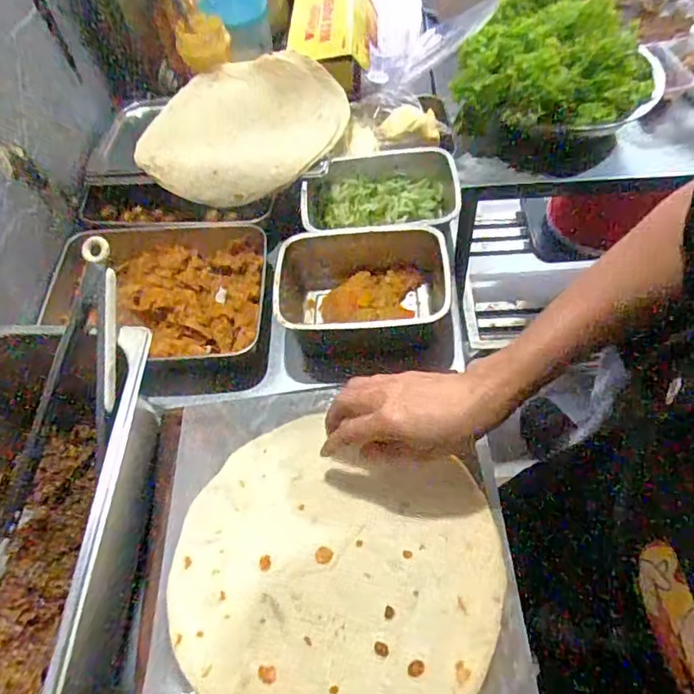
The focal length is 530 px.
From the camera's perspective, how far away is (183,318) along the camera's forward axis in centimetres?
62.6

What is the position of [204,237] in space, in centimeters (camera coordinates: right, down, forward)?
(-18.2, -14.0, 67.6)

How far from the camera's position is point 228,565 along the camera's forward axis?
45.6 centimetres

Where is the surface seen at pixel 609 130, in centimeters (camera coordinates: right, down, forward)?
(34.6, -28.6, 70.0)

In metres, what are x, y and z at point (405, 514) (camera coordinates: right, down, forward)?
(0.051, 0.146, 0.462)

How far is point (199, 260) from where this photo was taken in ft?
2.230

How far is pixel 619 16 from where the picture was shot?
0.795 m

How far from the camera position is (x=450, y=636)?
1.350 ft

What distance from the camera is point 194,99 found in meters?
0.775

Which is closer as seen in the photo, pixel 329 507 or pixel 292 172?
pixel 329 507

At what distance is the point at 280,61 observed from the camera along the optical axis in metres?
0.744

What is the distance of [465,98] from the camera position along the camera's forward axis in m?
0.721

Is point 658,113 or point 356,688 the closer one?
point 356,688

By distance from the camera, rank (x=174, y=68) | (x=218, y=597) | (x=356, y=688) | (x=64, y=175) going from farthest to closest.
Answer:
1. (x=174, y=68)
2. (x=64, y=175)
3. (x=218, y=597)
4. (x=356, y=688)

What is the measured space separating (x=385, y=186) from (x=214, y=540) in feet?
1.568

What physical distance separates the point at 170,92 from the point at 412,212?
17.14 inches

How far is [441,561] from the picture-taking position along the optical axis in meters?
0.440

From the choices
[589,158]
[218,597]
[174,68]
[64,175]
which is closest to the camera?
[218,597]

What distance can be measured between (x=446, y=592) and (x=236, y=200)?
1.662ft

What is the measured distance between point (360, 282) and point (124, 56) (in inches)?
19.44

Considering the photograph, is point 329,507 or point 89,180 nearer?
point 329,507

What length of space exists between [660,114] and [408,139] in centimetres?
37.9

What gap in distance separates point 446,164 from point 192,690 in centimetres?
61.6
